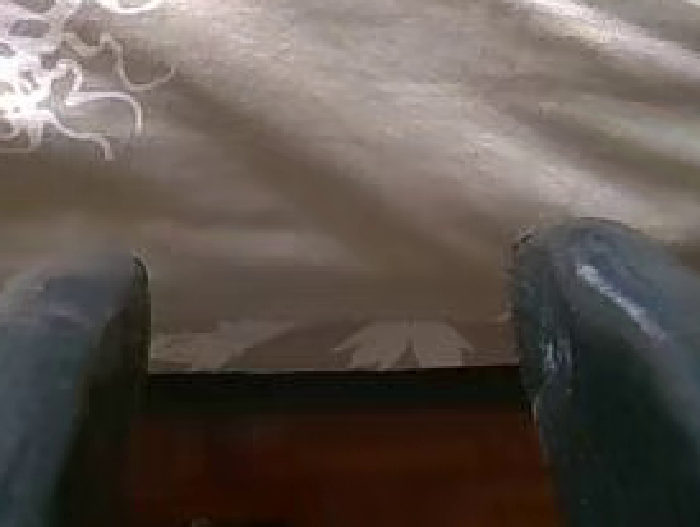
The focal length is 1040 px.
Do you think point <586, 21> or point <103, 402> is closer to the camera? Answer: point <103, 402>
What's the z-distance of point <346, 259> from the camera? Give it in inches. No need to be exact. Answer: 9
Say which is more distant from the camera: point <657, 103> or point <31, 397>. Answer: point <657, 103>
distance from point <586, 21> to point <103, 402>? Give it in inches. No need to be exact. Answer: 7
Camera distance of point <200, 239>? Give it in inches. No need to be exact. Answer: 9
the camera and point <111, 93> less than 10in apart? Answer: yes
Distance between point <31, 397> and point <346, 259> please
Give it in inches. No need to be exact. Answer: 7
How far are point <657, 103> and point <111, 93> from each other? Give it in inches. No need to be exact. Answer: 5
